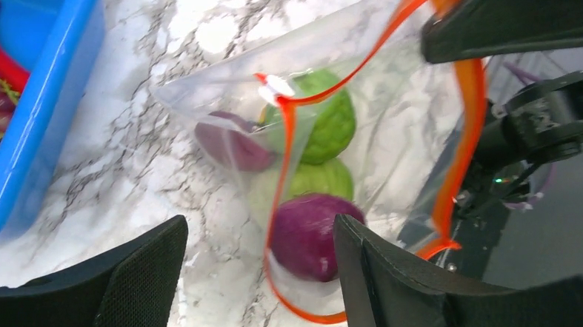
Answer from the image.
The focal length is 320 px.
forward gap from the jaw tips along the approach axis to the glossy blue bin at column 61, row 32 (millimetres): 136
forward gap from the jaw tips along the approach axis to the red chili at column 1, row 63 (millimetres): 194
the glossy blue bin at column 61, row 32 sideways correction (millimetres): 137 left
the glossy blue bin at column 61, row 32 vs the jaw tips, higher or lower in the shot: higher
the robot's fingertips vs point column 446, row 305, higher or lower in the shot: higher
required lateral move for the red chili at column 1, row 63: left
